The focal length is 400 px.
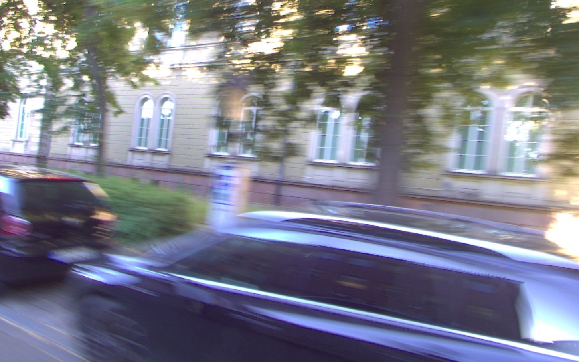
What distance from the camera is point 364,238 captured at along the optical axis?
235cm

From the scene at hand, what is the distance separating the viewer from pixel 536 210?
15.8 metres

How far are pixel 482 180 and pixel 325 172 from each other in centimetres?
671

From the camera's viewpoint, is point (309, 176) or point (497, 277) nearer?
point (497, 277)

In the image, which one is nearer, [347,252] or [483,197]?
[347,252]

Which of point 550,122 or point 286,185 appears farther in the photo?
point 286,185

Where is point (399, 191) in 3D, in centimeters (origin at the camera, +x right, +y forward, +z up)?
(168, 628, -15)

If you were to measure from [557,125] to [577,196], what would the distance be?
13666mm

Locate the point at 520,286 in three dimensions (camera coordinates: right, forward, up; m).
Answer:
(1.13, 2.01, -0.50)

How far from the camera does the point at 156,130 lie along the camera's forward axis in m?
24.5

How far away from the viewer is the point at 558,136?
29.2 feet

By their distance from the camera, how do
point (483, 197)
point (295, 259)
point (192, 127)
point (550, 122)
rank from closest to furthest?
1. point (295, 259)
2. point (550, 122)
3. point (483, 197)
4. point (192, 127)

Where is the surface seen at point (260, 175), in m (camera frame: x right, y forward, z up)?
(-1.55, 20.98, 0.28)

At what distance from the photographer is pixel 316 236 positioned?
7.94 ft

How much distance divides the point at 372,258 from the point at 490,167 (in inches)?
640

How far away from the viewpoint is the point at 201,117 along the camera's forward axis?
23.0 meters

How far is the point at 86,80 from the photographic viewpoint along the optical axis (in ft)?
31.1

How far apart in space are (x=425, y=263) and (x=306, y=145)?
59.1 feet

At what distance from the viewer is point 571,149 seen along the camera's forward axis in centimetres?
851

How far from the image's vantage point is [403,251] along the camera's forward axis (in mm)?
2301

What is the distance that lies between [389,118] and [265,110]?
2695 mm

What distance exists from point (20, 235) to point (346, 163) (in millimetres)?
16080

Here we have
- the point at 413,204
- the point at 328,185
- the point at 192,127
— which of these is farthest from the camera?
the point at 192,127
